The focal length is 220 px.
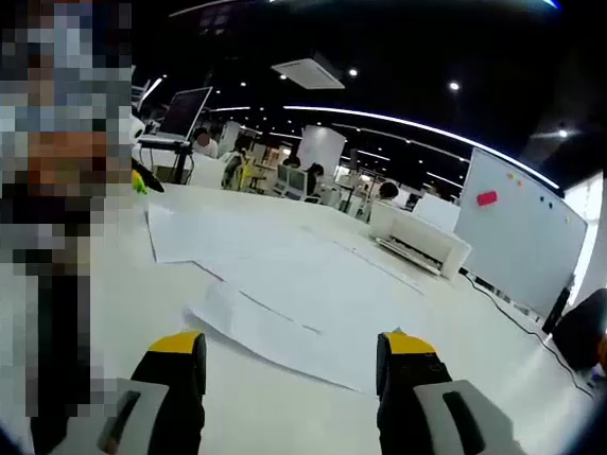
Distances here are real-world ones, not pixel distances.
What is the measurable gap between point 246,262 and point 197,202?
12.39 inches

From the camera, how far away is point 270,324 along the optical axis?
0.22 meters

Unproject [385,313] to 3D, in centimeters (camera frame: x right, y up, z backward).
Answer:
(13.1, -13.4, -31.6)

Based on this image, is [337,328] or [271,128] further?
[271,128]

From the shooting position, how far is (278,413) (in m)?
0.12

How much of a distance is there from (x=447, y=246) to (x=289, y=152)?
5080 mm

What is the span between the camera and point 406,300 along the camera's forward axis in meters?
0.39

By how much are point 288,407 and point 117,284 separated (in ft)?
0.67

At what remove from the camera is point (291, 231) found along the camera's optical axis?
57.1 centimetres

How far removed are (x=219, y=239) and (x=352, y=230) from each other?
59.7 cm

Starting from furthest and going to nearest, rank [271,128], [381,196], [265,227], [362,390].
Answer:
[271,128], [381,196], [265,227], [362,390]

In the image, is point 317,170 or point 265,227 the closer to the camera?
point 265,227

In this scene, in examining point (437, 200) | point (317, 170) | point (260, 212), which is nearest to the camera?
point (260, 212)

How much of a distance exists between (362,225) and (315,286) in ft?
2.68

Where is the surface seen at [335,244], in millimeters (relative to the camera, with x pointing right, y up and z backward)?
(88, -46, -601)

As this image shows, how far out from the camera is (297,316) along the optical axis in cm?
24.5

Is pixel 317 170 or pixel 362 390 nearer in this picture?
pixel 362 390

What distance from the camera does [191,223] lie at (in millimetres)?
398

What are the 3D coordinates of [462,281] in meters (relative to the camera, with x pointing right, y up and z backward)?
(0.651, -0.212, -0.721)

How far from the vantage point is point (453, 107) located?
2.50 metres

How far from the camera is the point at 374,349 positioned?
22.4 centimetres

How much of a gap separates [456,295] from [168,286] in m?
0.70

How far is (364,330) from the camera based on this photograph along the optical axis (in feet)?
0.85
